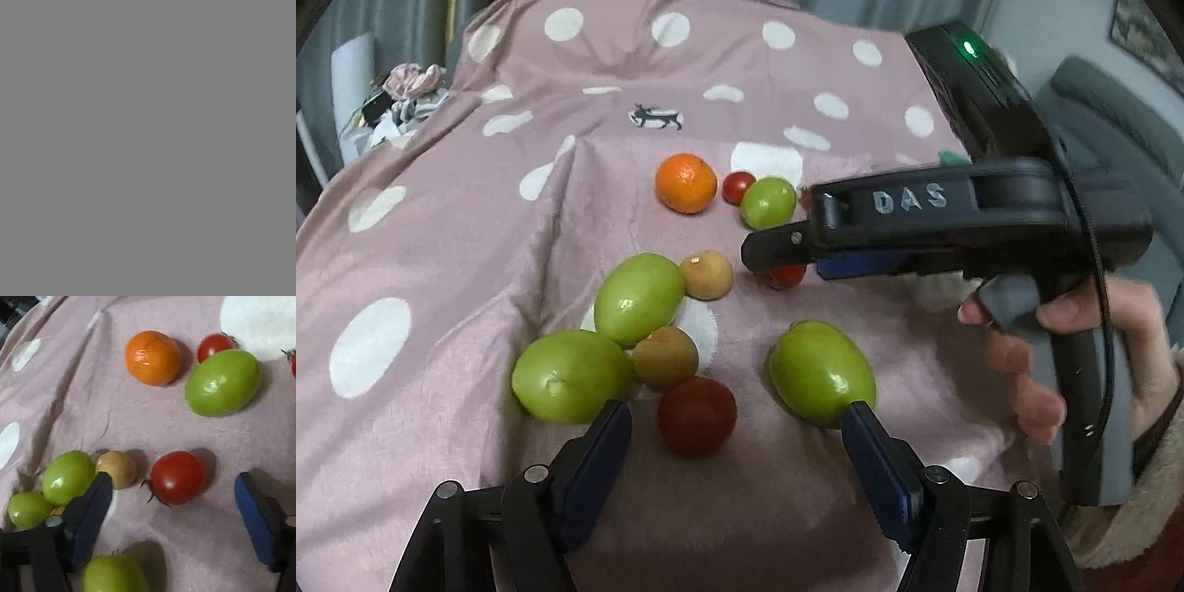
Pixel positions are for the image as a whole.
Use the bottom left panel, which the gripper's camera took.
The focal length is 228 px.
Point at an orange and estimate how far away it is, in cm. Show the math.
Position in the image: (153, 357)
Opposite edges: (124, 358), (184, 358)
Apparent span = 184 - 124 = 60 px
True span ~ 4.3 cm
Distance from the camera = focal length * true span / apparent span = 228 * 4.3 / 60 = 16.3 cm
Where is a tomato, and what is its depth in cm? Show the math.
Position in the image: (178, 477)
Opposite edges: (165, 505), (189, 452)
Apparent span = sqrt((189 - 165)**2 + (505 - 452)**2) = 58 px
True span ~ 3.2 cm
Distance from the camera = focal length * true span / apparent span = 228 * 3.2 / 58 = 12.6 cm
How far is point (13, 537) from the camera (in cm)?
6.1
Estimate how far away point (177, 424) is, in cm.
15.6
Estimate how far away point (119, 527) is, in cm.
13.5
